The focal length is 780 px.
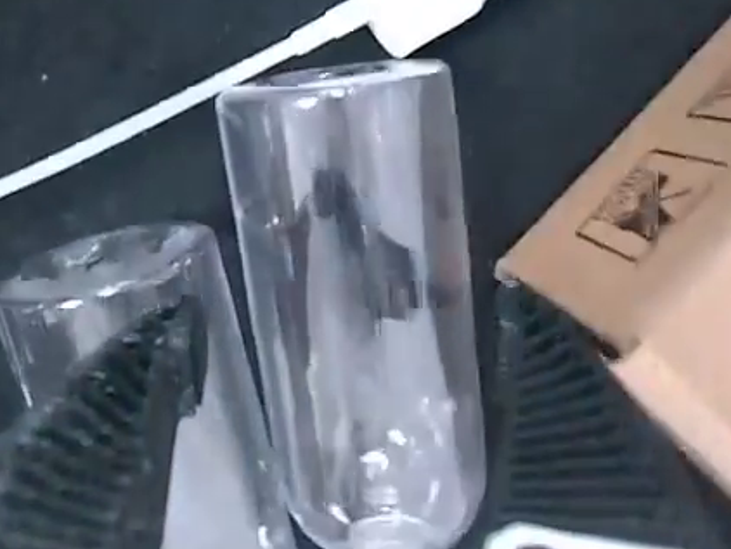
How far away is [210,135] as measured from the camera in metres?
0.15

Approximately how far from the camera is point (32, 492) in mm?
87

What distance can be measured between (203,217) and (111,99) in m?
0.03

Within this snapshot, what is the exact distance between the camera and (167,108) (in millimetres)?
149

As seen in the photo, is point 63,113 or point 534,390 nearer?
point 534,390

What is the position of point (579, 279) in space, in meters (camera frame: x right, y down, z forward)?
(0.036, 0.001, 0.139)

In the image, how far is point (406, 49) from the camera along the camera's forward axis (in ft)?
0.47

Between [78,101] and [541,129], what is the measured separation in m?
0.09

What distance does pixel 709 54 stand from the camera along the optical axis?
0.519ft

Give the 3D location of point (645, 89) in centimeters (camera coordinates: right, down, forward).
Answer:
(5.7, -3.8, 16.5)

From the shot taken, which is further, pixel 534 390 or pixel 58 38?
pixel 58 38

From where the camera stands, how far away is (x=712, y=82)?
150 millimetres

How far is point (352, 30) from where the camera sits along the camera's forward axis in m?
0.15

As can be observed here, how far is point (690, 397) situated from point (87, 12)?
122 millimetres

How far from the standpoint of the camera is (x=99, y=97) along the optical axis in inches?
5.79

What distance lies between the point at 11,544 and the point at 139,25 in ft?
0.32

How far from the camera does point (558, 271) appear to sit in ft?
0.48

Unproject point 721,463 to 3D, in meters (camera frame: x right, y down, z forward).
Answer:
(0.053, 0.028, 0.128)

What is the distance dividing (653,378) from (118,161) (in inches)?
4.03
